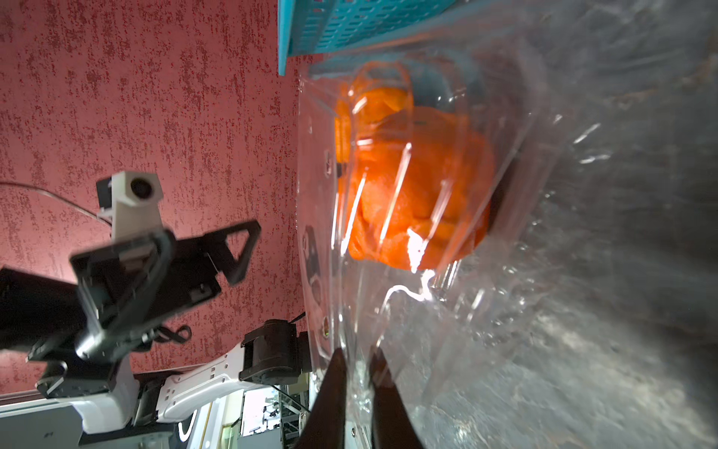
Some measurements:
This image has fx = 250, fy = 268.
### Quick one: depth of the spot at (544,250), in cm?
11.1 cm.

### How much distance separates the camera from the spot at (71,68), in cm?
49.7 cm.

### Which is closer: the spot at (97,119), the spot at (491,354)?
The spot at (491,354).

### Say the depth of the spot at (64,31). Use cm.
48.5 cm.

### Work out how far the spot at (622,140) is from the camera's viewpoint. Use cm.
8.5 cm.

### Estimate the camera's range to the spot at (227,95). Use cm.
59.1 cm.

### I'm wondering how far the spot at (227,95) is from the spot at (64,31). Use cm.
29.2 cm.

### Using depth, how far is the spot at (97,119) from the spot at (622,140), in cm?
78.5 cm.

